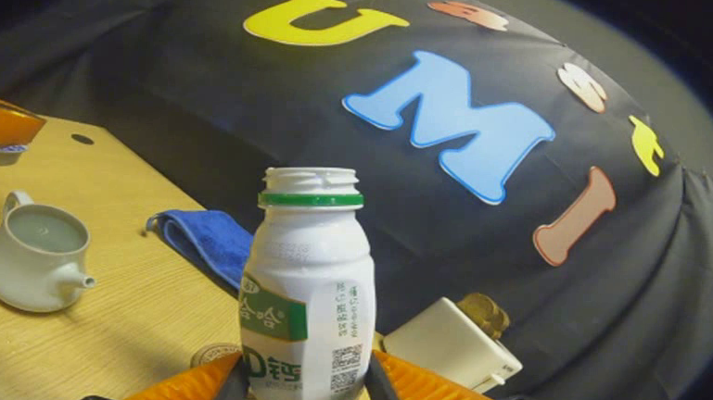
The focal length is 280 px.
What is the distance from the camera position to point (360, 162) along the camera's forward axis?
494 millimetres

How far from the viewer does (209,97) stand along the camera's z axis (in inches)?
19.43

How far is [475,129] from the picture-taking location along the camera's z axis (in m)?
0.495

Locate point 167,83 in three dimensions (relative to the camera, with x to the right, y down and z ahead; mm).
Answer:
(-393, -350, 481)

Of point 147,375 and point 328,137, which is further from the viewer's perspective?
point 328,137

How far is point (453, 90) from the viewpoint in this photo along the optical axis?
0.485m

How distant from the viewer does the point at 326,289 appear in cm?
9.3

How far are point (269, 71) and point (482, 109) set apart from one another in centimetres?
42.6

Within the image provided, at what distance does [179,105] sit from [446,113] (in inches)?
21.56

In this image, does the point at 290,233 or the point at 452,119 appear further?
the point at 452,119

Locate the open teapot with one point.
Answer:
(35, 252)

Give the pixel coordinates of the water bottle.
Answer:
[307,296]

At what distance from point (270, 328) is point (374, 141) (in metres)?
0.444

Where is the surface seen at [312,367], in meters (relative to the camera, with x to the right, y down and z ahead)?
(-0.014, 0.073, 0.091)

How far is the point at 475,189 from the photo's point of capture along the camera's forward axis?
0.498 meters

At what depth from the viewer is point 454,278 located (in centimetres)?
50.1

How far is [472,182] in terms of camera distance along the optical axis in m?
0.499

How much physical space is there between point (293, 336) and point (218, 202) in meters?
0.471

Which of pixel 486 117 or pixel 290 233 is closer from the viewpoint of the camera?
pixel 290 233
